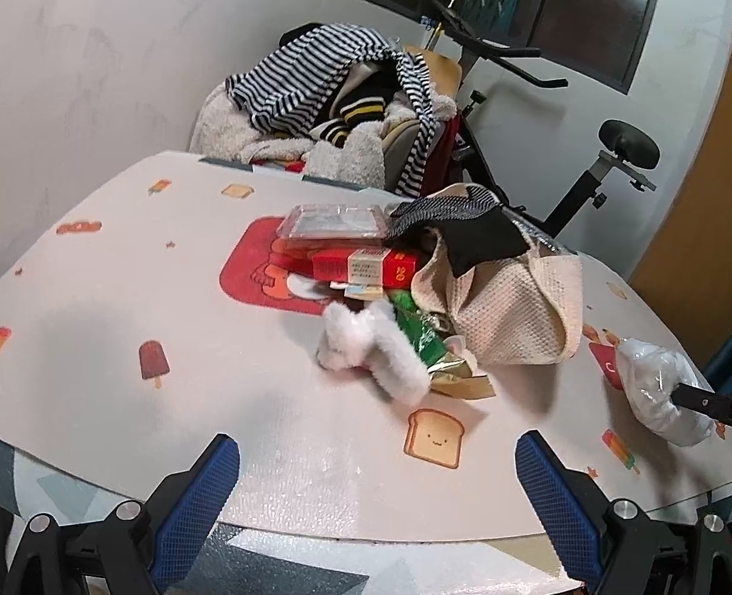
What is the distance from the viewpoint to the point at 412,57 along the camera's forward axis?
0.814 meters

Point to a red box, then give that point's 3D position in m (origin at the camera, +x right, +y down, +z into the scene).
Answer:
[366, 265], at (0.000, -0.027, 0.303)

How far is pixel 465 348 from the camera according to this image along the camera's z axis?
0.282m

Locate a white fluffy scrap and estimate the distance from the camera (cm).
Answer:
(372, 344), 24.0 cm

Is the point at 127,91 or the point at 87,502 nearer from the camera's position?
the point at 87,502

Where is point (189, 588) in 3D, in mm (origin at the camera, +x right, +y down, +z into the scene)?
(-92, 143, 122)

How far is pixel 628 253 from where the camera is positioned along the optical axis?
3.534 feet

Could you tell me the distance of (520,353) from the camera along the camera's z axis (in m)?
0.263

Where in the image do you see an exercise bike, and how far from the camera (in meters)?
(584,176), 0.909 meters

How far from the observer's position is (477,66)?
4.118 feet

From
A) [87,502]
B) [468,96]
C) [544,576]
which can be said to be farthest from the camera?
[468,96]

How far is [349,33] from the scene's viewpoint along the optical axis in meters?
0.758

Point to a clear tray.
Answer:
[334,220]

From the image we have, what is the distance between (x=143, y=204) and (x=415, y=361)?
0.388 m

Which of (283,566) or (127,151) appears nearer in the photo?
(283,566)

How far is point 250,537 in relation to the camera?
0.489 feet

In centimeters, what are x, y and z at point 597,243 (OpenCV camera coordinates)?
(86.4, -22.2, 115.2)

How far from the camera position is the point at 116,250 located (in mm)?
305

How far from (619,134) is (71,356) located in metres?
1.197

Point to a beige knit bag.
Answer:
[507, 306]

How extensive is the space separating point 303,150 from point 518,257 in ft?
2.204
